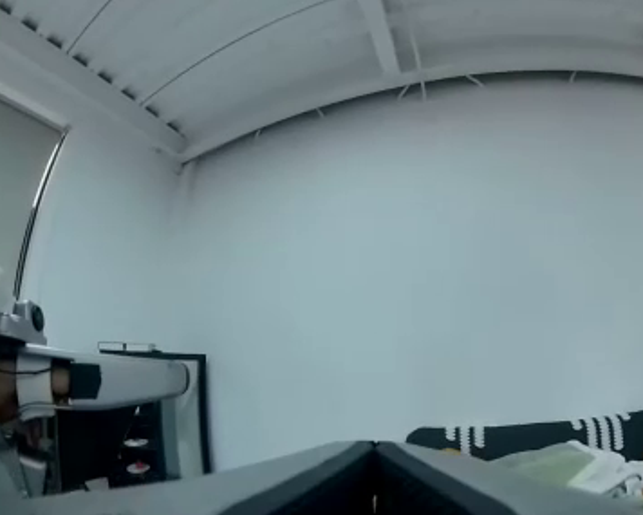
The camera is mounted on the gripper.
Question: whats closer to the camera the spot at (356, 362) or the spot at (275, 60)
Reply in plain English.
Answer: Weighing the spot at (356, 362) against the spot at (275, 60) for camera distance, the nearer is the spot at (356, 362).

Question: Compare the depth of the spot at (300, 243) and the spot at (161, 311); which is closer to the camera? Reply in plain English.
Answer: The nearer to the camera, of the spot at (300, 243) and the spot at (161, 311), is the spot at (300, 243).

Question: From the camera, how far is the spot at (559, 170)? Roughly is fine. Reply in plain English.
Answer: The camera sees the spot at (559, 170) at a depth of 1.1 m.

Question: From where this photo was taken, how far away is the spot at (573, 371)? Roughly is fine. Reply in plain English.
Answer: Along the camera's viewing axis, the spot at (573, 371) is 0.8 m out.

